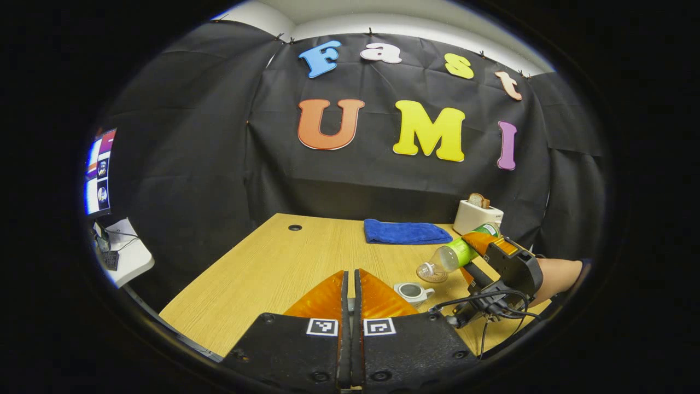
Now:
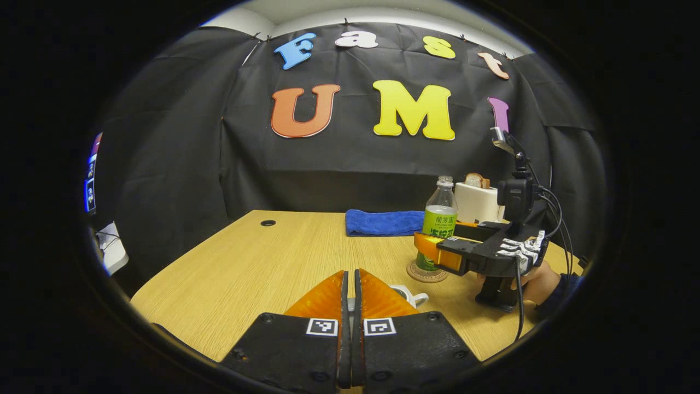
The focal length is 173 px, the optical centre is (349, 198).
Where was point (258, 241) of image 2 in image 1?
[286, 244]
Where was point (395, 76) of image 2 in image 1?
[415, 97]
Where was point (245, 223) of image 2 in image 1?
[272, 226]
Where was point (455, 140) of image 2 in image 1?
[464, 162]
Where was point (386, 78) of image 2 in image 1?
[408, 98]
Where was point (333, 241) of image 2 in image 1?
[356, 247]
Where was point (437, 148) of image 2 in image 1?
[447, 168]
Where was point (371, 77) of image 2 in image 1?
[394, 95]
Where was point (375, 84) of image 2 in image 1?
[397, 104]
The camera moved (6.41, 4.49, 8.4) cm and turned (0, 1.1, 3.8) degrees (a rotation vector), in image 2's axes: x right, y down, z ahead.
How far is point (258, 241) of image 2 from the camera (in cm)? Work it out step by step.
In image 1: (286, 244)
Lens distortion: too large to triangulate
Depth by eye: about 39.6 cm
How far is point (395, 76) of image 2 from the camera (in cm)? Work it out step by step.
In image 1: (415, 97)
Lens distortion: too large to triangulate
Depth by eye: about 54.5 cm
